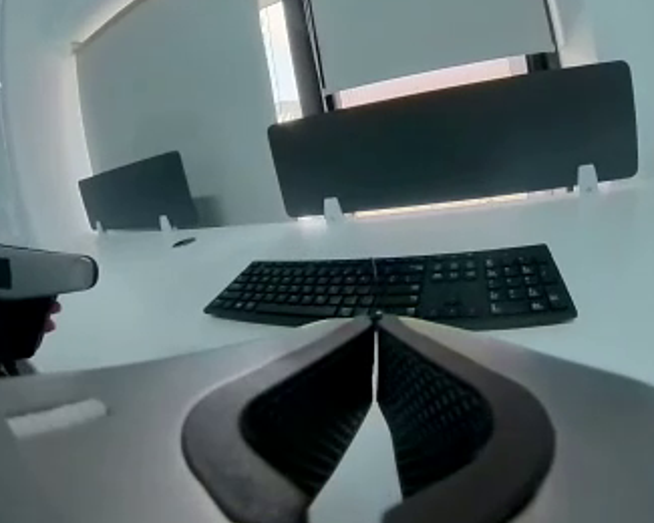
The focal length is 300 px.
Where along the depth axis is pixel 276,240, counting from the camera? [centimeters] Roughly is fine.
68 centimeters or so.
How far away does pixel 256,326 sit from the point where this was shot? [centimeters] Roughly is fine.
Close to 39 centimeters.
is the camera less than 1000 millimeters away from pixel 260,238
Yes
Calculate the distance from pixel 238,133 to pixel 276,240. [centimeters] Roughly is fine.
48 centimeters or so.
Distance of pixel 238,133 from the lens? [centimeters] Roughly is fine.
94 centimeters or so.
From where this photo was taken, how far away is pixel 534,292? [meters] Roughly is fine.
It's roughly 0.26 meters from the lens.
